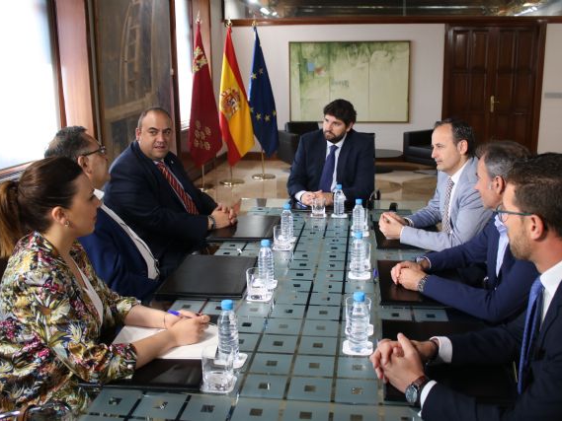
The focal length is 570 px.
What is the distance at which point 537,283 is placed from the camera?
142cm

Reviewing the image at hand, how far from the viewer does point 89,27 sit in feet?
15.6

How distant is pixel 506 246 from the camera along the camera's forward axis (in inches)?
77.3

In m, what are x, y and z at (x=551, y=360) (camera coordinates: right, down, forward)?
(0.58, 0.32, 1.22)

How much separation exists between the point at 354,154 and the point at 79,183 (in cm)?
263

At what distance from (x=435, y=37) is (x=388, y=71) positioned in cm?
92

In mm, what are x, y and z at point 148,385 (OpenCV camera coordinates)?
(-337, 448, 1469)

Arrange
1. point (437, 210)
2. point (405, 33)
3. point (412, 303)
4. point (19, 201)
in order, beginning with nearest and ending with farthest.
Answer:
point (19, 201), point (412, 303), point (437, 210), point (405, 33)

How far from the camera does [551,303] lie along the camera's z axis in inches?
50.7

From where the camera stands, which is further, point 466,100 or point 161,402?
point 466,100

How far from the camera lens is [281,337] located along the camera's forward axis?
5.64ft

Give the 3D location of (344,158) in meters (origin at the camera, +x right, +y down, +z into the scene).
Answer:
(0.45, -0.37, 4.08)

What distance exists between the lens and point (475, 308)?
1853 mm

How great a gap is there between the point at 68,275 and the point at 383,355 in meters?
0.89

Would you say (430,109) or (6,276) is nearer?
(6,276)

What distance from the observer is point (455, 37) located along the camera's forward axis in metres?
9.35

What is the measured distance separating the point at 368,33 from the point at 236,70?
287cm

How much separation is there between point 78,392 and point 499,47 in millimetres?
9391

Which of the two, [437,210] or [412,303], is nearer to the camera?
[412,303]

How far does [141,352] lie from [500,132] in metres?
9.22

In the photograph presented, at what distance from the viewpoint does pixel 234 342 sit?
160 centimetres

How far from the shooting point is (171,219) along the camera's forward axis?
3.16m

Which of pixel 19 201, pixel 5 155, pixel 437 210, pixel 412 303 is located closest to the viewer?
pixel 19 201
